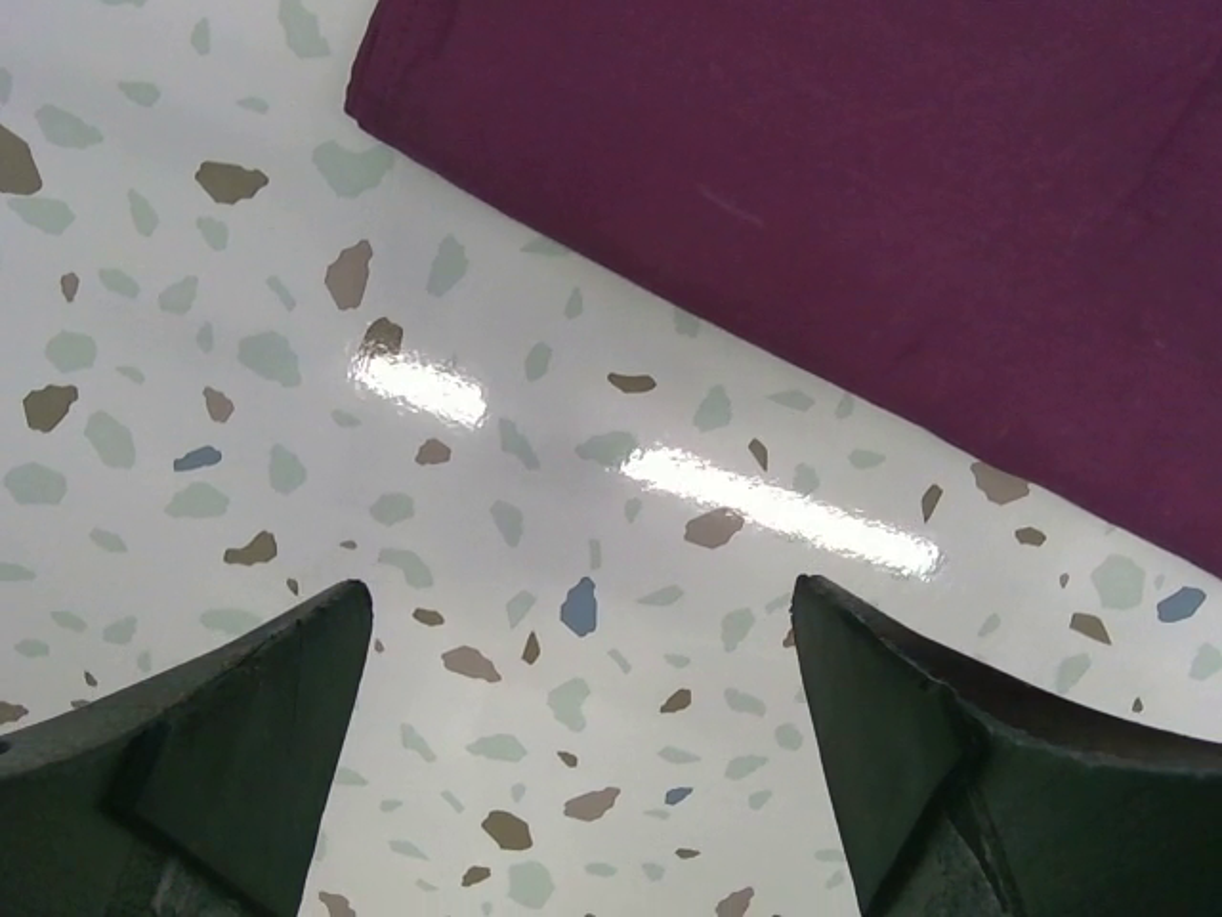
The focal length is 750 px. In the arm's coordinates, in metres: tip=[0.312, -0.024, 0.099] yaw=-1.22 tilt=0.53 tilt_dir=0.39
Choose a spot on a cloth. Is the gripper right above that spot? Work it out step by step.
Cloth: at (862, 213)
Spot straight below the gripper: (599, 459)
Error right in the image: about 0.072 m
Error up in the image: about 0.074 m
Image right, in the arm's axes = (cos(yaw), sin(yaw)) = (cos(-1.22), sin(-1.22)) = (0.344, -0.939)
Image up, in the arm's axes = (-sin(yaw), cos(yaw)) = (0.939, 0.344)
Move = error right * image right + error up * image up = 0.072 * (0.344, -0.939) + 0.074 * (0.939, 0.344) = (0.094, -0.042) m
Goal = tip + move = (0.312, -0.024) + (0.094, -0.042) = (0.406, -0.066) m
Length of the move = sqrt(0.094^2 + (-0.042)^2) = 0.103 m
Lined up (within 0.02 m)? 0.103 >= 0.02, so no
